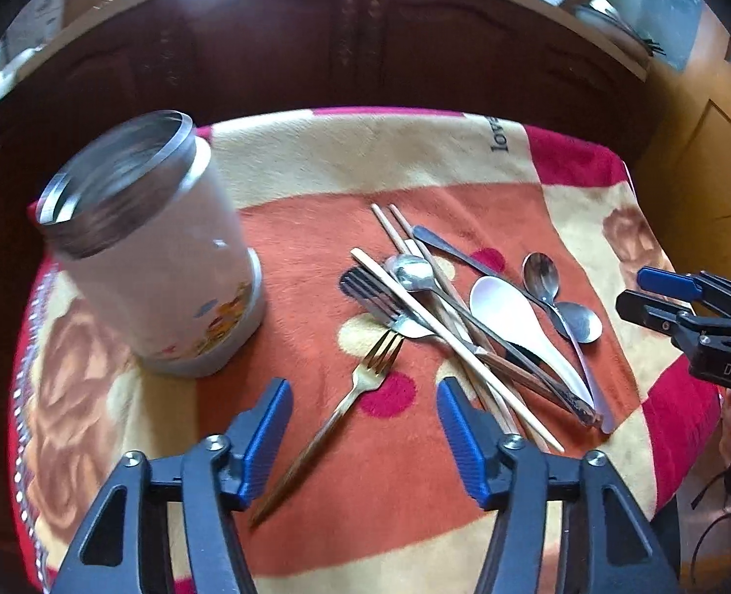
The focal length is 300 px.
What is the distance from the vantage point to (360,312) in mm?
201

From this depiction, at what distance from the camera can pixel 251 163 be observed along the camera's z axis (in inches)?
9.19

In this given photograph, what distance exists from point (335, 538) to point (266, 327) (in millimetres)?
136

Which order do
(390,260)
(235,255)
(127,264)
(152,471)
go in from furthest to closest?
1. (390,260)
2. (235,255)
3. (127,264)
4. (152,471)

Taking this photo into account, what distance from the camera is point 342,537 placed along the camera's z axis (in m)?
0.125

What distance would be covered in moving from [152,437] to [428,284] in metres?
0.209

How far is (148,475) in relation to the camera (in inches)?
2.24

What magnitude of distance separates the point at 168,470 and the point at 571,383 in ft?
0.757

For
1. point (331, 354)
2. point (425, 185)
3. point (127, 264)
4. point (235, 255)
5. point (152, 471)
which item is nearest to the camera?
point (152, 471)

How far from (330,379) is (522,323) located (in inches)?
5.52

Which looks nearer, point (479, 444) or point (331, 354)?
point (479, 444)

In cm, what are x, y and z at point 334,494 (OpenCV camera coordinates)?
(-1.7, 10.7, 13.8)

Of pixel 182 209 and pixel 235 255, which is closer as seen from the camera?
pixel 182 209

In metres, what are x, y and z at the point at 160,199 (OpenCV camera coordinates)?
(-0.074, -0.036, 0.088)

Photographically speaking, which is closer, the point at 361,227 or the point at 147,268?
the point at 147,268

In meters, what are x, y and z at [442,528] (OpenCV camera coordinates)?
(0.044, 0.130, 0.130)

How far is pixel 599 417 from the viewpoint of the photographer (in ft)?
0.499

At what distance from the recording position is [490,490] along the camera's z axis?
0.061 m

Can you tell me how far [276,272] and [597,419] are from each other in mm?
254

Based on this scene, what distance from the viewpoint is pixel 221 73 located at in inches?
17.12

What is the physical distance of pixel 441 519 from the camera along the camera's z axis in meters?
0.134

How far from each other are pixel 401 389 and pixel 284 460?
80 mm

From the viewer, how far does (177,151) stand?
0.089 m
